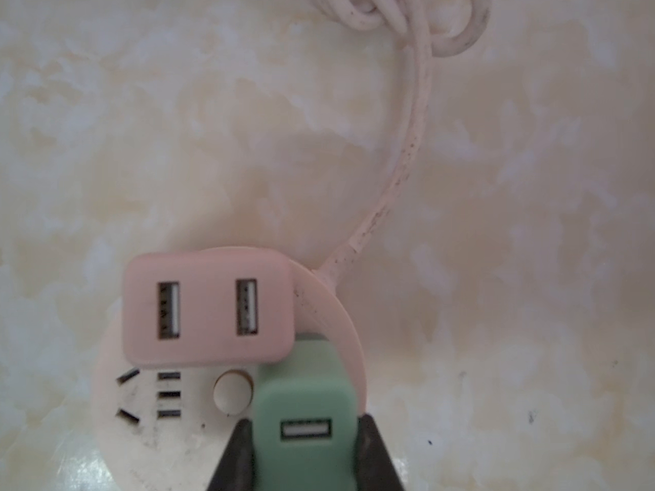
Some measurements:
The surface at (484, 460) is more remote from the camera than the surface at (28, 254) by 1 inch.
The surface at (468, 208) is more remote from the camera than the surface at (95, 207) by 1 inch.
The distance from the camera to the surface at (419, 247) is 7 inches.
